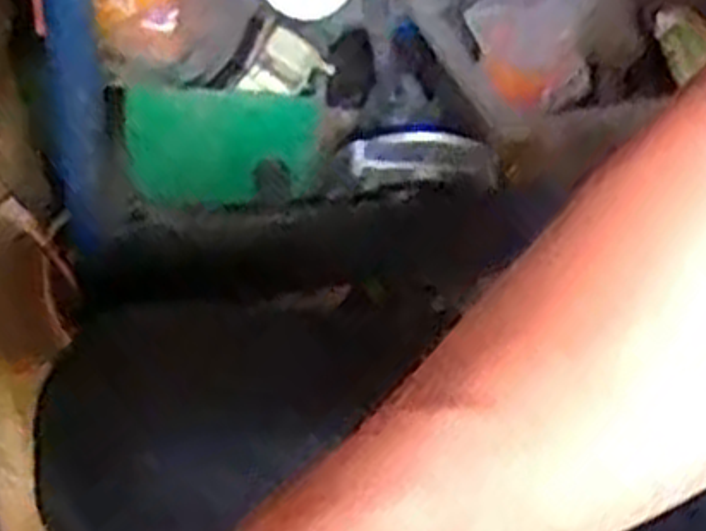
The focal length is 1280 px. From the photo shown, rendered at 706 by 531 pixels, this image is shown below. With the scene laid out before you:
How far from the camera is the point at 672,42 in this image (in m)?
0.748

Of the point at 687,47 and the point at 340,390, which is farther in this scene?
the point at 687,47

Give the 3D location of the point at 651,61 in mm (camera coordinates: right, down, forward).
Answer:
(177, -121, 759)

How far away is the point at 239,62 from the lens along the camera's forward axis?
2.264 feet

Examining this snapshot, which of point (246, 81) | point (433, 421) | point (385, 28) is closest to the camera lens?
point (433, 421)

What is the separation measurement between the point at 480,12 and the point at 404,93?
106 mm

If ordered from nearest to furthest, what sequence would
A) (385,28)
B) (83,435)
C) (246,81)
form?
(83,435) < (246,81) < (385,28)

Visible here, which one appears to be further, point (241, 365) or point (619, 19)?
point (619, 19)

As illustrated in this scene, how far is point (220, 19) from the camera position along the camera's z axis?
2.437 feet

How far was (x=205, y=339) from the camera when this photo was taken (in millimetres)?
615

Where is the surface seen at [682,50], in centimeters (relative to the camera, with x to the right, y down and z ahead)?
(19.2, -12.5, 74.7)

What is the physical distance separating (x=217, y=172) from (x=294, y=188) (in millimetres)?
44

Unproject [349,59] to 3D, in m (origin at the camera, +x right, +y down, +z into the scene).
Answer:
(-0.002, -0.122, 0.771)

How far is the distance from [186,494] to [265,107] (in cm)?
24.3

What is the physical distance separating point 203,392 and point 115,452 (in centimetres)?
5.3

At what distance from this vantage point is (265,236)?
720 millimetres

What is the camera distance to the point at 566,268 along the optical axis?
0.351 metres

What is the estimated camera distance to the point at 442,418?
0.301 meters

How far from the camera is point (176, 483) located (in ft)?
1.878

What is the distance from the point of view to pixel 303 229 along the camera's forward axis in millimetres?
722

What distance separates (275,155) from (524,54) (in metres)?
0.149

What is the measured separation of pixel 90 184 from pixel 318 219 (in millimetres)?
131

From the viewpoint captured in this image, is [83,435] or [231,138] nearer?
[83,435]
